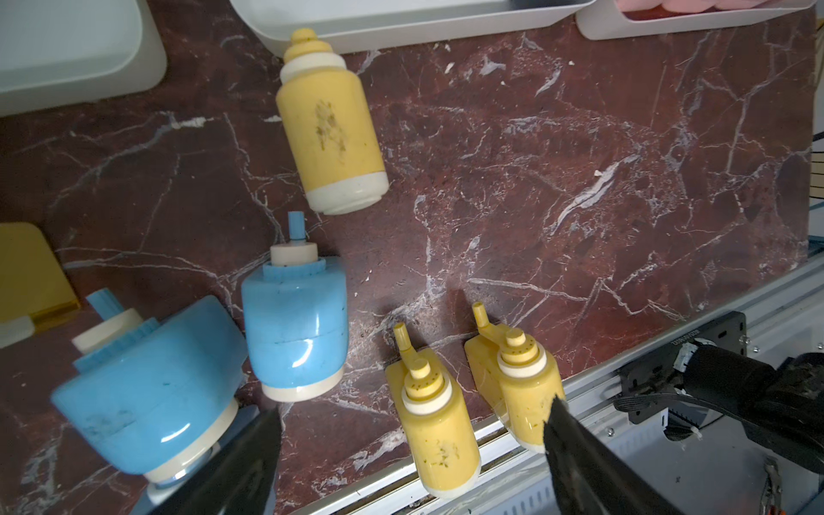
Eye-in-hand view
To push the yellow sharpener near x=430, y=404 away from the light blue pencil sharpener near x=293, y=292, which side of the yellow sharpener near x=430, y=404 does my hand go on, left or right, from the camera's view?
a: right
b: left
b: left
Explaining to a person looking back at the camera: is the yellow sharpener near x=430, y=404 on their left or right relative to the light blue pencil sharpener near x=293, y=292?
a: right
b: left
b: left
If the photo were rotated 90 degrees clockwise, which would be further right: the yellow sharpener near x=430, y=404 or the light blue pencil sharpener near x=293, y=292?
a: the light blue pencil sharpener
b: the yellow sharpener
a: the light blue pencil sharpener
